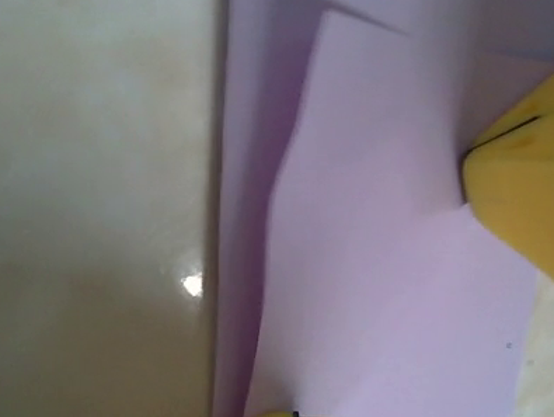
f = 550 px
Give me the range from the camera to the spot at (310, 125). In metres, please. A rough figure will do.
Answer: Somewhere near 0.09 metres.
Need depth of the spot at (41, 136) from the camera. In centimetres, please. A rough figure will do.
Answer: Estimated at 6 centimetres.
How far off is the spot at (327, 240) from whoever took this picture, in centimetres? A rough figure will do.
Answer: It's roughly 10 centimetres from the lens.
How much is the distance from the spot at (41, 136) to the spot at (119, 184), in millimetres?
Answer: 11 millimetres
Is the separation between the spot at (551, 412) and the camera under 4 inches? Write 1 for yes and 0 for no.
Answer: 0
